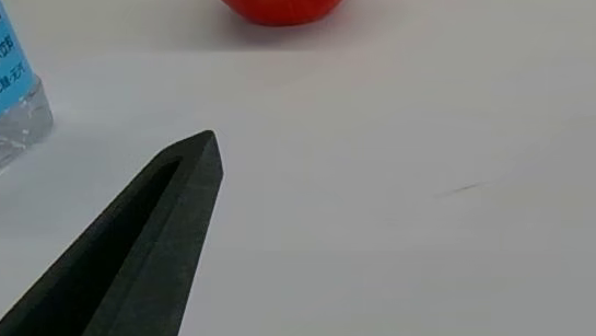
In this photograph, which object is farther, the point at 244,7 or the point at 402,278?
the point at 244,7

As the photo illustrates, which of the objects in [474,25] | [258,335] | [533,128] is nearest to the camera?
[258,335]

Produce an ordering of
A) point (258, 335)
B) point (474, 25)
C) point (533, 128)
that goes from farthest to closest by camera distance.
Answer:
point (474, 25)
point (533, 128)
point (258, 335)

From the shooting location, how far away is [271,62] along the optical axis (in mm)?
388

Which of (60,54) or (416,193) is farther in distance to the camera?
(60,54)

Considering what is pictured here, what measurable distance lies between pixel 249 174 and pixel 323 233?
0.170ft

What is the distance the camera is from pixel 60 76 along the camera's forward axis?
402 mm

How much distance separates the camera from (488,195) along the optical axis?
28.9cm

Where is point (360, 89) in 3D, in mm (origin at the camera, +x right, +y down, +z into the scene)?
(33, -40, 361)

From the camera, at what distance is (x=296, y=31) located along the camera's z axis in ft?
1.35

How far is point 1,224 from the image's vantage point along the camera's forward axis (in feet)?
1.03

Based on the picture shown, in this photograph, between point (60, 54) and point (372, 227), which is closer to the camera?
point (372, 227)

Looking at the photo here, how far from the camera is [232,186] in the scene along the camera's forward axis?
0.32m

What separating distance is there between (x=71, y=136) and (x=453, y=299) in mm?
204

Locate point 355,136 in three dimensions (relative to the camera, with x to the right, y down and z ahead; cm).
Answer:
(2.8, -1.5, 33.2)

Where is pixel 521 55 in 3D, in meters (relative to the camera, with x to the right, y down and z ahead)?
(0.120, -0.061, 0.367)

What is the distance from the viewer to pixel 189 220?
0.12 metres

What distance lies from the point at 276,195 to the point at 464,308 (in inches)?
3.87

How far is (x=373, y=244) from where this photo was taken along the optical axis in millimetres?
278

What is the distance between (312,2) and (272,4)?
21mm

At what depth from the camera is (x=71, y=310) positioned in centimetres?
9.7

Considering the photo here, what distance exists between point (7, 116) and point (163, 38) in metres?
0.12

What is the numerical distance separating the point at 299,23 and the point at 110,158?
13.3cm
